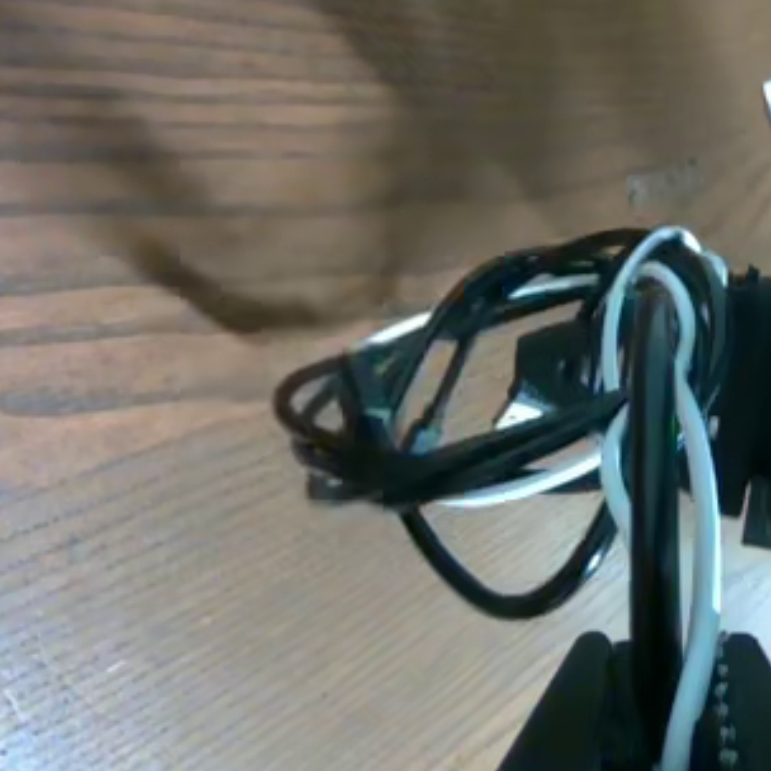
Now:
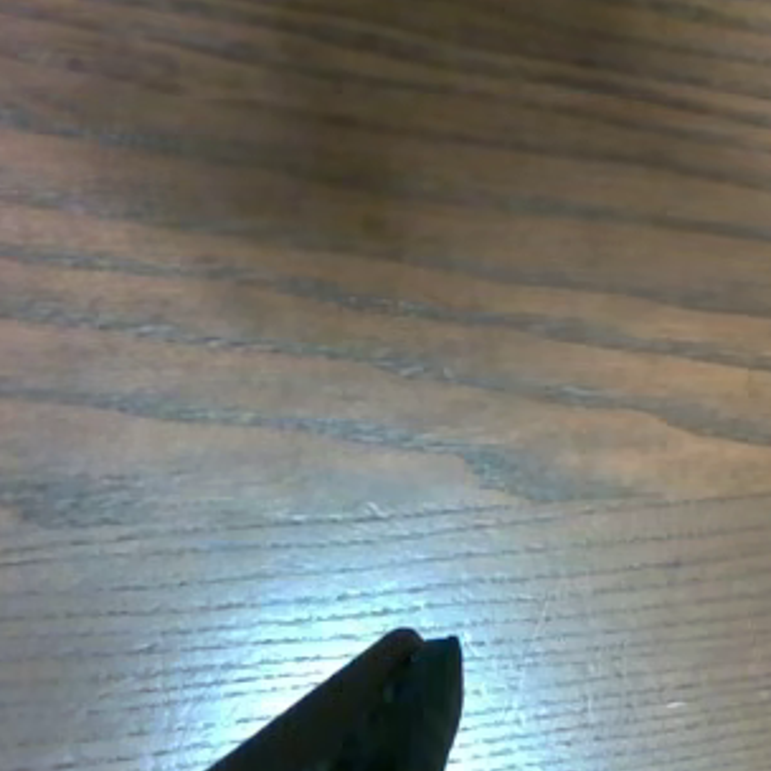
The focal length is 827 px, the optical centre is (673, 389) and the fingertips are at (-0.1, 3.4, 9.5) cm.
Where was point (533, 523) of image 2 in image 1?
out of view
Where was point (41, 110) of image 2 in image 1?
out of view
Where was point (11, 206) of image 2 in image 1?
out of view
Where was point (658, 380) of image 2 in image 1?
out of view
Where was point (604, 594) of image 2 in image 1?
out of view
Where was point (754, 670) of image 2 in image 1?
[189, 604]
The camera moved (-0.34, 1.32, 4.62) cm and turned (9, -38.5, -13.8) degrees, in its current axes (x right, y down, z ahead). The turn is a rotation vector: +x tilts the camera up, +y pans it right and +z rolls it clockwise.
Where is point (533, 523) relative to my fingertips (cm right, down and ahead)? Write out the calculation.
In image 1: out of view, so can't triangulate
Depth by eye ≈ 18.2 cm
Right of the camera = (x - centre x) · depth / focal length = (533 - 673) · 18.2 / 827 = -3.1 cm
Down from the camera = (y - centre y) · depth / focal length = (523 - 389) · 18.2 / 827 = 2.9 cm
From the fingertips = (right, down, depth) - fingertips = (-3.1, 2.9, 18.2) - (-0.1, 3.4, 9.5) = (-3.0, -0.5, 8.7) cm
Between the fingers? no
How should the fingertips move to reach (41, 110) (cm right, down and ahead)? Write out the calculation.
In image 1: out of view, so can't triangulate
Depth by eye ≈ 14.0 cm
Right of the camera = (x - centre x) · depth / focal length = (41 - 673) · 14.0 / 827 = -10.7 cm
Down from the camera = (y - centre y) · depth / focal length = (110 - 389) · 14.0 / 827 = -4.7 cm
From the fingertips = (right, down, depth) - fingertips = (-10.7, -4.7, 14.0) - (-0.1, 3.4, 9.5) = (-10.6, -8.1, 4.5) cm
Between the fingers? no
